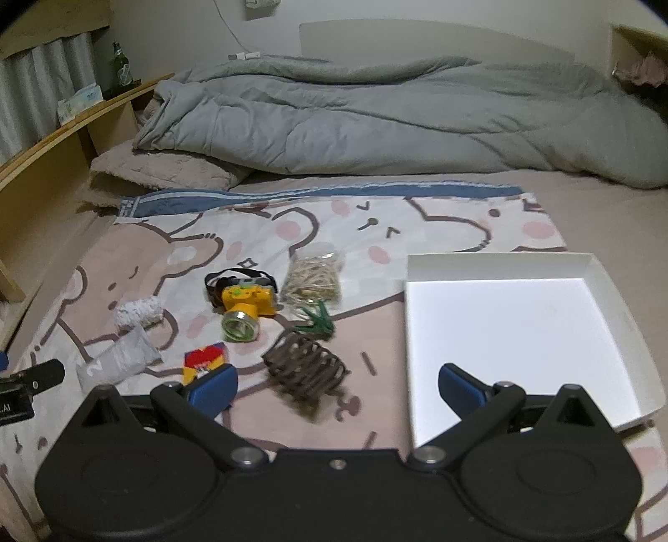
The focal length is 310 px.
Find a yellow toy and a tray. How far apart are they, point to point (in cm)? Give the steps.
Yellow toy: pixel (246, 302), depth ≈ 39.8 cm
Tray: pixel (543, 320), depth ≈ 36.2 cm
Offset across the image ≈ 40.5 cm
Depth offset = 39.8 - 36.2 = 3.6 cm
Total distance = sqrt(offset across the image^2 + depth offset^2) = sqrt(40.5^2 + 3.6^2) = 40.7 cm
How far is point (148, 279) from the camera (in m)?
0.500
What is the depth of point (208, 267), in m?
0.517
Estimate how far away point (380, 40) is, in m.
0.875
